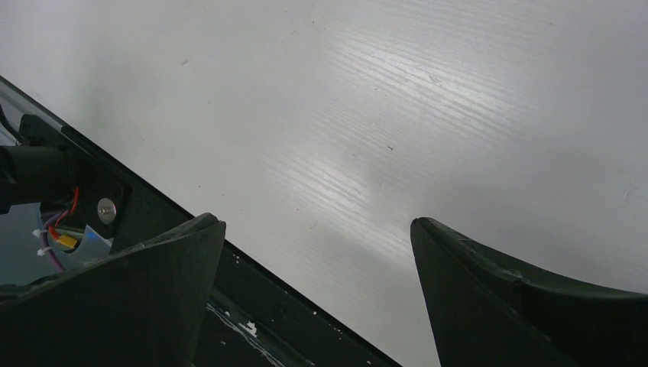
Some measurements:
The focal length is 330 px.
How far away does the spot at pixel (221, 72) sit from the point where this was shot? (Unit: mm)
300 millimeters from the camera.
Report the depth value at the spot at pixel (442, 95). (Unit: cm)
Maybe 22.9 centimeters.
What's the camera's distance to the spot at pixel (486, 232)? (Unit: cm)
About 22.3 centimeters from the camera.
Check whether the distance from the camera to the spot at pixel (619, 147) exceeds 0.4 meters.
no
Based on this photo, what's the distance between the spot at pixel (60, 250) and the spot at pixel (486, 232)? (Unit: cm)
I get 47.6 centimeters.
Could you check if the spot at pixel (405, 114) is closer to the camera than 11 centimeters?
no
